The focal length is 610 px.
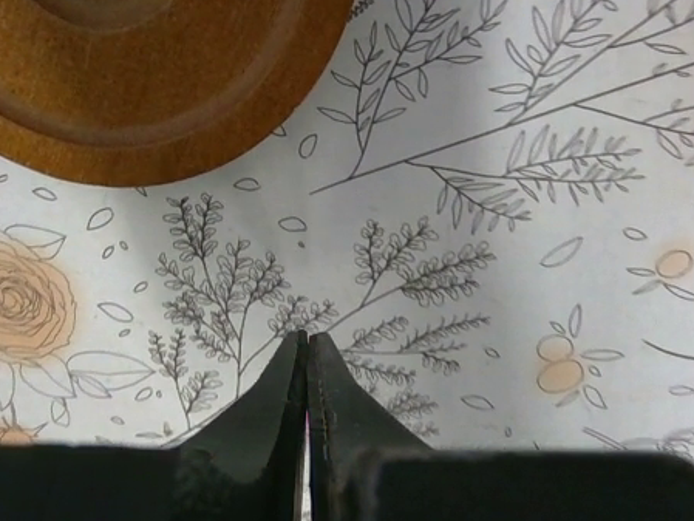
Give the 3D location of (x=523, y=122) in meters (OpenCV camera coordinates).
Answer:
(0.041, -0.032, 0.144)

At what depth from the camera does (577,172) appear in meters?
0.149

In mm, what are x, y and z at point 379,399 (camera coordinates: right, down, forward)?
(9, 41, 178)

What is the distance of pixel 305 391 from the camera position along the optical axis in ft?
0.340

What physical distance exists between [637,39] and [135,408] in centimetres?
16.4

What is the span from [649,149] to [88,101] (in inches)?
5.11

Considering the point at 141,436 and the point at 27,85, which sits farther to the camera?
the point at 141,436

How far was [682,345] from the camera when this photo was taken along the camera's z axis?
170mm

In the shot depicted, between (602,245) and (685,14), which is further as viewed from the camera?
(602,245)

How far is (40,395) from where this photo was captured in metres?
0.176

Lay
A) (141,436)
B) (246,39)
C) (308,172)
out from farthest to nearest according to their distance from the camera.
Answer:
(141,436)
(308,172)
(246,39)

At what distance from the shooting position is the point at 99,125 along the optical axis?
0.435 feet

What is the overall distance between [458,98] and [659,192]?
5.5cm

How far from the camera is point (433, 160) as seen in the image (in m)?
0.147

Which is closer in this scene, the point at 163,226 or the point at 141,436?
the point at 163,226

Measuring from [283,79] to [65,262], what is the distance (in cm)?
7.9

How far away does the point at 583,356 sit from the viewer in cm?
17.2

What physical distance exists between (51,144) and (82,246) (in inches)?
1.28

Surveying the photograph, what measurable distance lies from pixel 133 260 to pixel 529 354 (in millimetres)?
111

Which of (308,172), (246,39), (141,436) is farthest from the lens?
(141,436)

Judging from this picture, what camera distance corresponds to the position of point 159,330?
0.548 feet

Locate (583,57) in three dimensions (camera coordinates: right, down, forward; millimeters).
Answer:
(52, -45, 138)

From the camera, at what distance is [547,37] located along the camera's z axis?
136 millimetres
